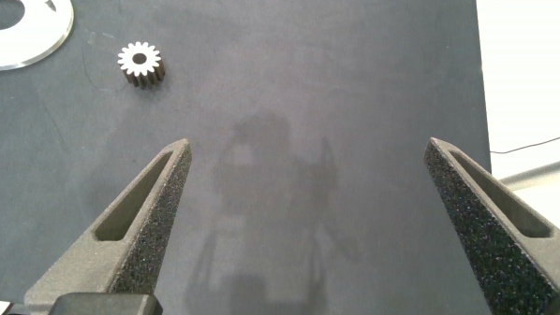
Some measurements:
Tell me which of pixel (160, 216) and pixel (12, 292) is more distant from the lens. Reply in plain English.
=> Pixel (12, 292) is the more distant one.
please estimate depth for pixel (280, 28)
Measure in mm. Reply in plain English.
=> Pixel (280, 28) sits about 390 millimeters away.
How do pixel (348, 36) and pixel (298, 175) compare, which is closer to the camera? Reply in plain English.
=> Closer: pixel (298, 175)
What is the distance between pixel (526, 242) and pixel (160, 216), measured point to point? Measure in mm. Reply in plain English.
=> That's roughly 100 millimeters.
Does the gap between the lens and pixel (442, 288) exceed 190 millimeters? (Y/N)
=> Y.
